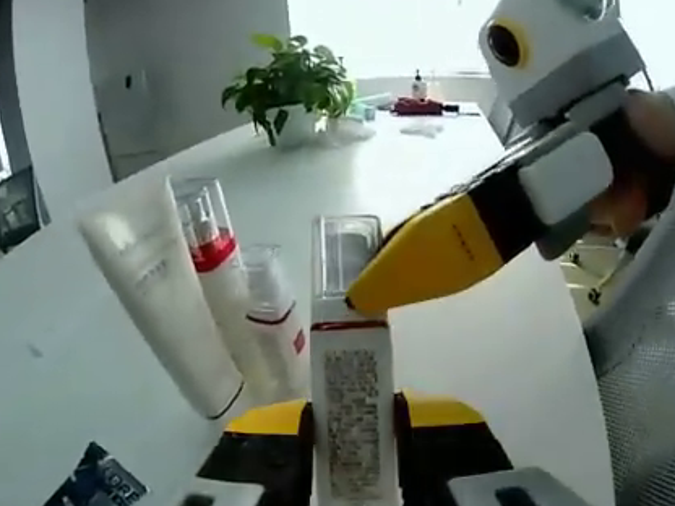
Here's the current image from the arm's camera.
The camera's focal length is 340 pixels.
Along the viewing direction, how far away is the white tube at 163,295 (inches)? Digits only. 6.2
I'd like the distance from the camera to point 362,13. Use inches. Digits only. 78.5
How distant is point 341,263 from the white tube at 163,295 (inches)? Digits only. 3.9
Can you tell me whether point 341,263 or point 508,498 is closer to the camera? point 508,498
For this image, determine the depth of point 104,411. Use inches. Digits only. 9.2
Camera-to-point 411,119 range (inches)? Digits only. 47.9
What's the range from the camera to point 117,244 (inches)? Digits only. 5.3
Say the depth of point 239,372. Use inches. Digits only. 8.9
